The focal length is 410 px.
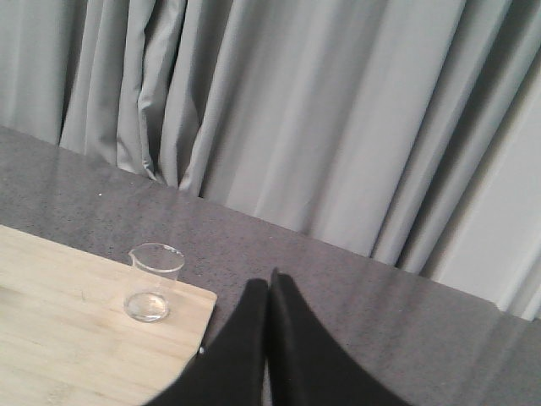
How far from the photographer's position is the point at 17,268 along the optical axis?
417 mm

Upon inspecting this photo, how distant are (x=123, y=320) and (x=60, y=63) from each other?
1.879 feet

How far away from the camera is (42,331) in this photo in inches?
13.89

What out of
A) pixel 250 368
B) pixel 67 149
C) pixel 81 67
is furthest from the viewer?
pixel 67 149

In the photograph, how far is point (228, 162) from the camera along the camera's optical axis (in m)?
0.797

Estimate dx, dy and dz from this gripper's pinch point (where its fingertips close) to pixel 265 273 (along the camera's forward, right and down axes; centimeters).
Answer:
(48.7, -1.2, 8.4)

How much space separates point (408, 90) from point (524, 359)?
446 millimetres

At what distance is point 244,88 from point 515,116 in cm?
46.0

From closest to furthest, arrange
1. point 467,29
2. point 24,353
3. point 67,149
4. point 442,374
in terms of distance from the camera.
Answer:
point 24,353
point 442,374
point 467,29
point 67,149

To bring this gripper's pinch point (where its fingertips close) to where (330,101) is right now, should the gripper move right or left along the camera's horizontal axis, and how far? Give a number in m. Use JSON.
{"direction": "right", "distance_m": 0.098}

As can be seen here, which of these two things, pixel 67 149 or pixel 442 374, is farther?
pixel 67 149

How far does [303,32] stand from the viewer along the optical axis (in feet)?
2.290

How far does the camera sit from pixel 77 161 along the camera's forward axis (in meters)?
0.760

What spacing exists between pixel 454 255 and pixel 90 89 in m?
0.721

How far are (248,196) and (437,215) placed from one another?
35.1 cm

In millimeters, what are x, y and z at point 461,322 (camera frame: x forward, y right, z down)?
(658, 296, 203)

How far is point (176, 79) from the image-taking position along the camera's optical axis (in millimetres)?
723

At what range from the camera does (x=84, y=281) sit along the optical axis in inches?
16.97

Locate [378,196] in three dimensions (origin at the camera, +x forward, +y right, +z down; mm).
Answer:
(747, 189, 5)

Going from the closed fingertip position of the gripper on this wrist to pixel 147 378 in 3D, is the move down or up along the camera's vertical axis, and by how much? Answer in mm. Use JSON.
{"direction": "down", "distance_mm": 120}

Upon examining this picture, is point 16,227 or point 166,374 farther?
point 16,227

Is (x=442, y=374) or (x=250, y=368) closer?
(x=250, y=368)

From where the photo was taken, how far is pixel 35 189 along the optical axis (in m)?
0.620

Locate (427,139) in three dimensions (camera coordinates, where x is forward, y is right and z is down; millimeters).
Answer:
(714, 264, -94)

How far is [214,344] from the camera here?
81 millimetres

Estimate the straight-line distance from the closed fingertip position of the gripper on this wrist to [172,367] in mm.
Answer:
286

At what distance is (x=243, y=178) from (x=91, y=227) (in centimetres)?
30.7
